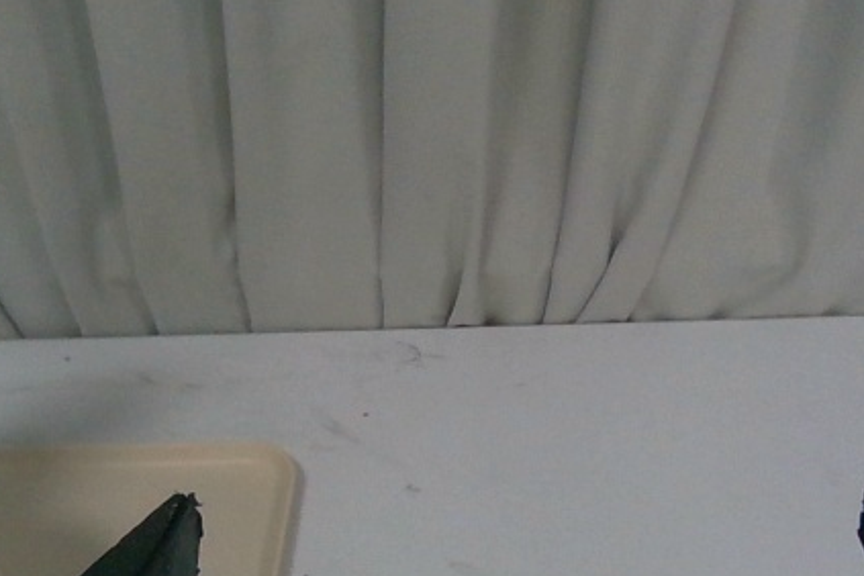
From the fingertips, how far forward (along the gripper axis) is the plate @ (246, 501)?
Roughly 27.2 centimeters ahead of the tips.
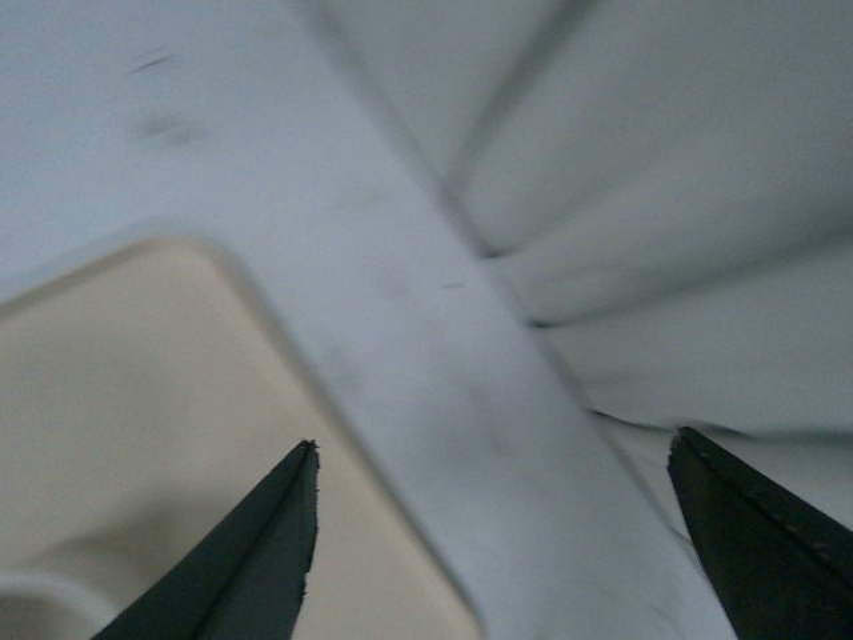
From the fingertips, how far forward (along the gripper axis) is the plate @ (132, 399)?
Roughly 12.4 centimeters ahead of the tips.
